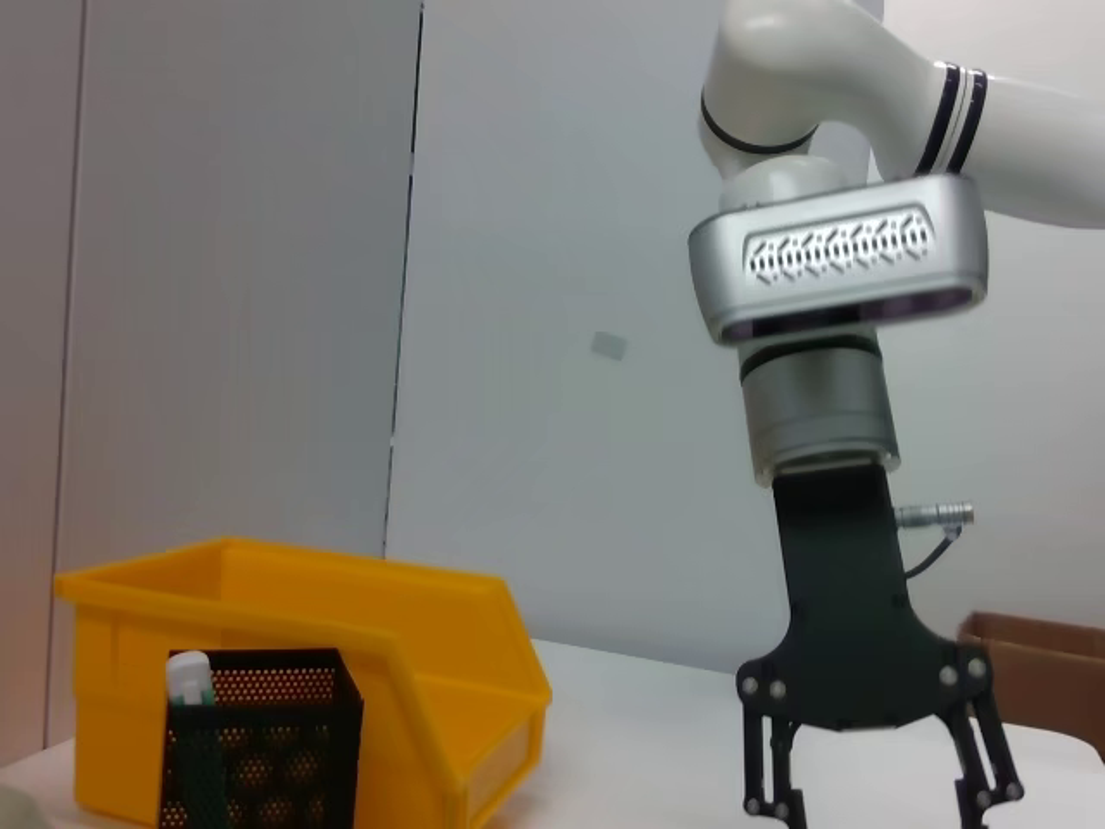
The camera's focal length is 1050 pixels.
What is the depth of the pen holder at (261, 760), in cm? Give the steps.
Physical span ≈ 7.1 cm
Opposite edges: (164, 738), (359, 738)
Span in pixels = 359 - 164 = 195 px
Distance = focal length × physical span / span in pixels = 1050 × 7.1 / 195 = 38.2 cm
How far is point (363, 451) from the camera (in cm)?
93.3
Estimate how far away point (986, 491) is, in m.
2.668
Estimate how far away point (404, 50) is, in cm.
94.5
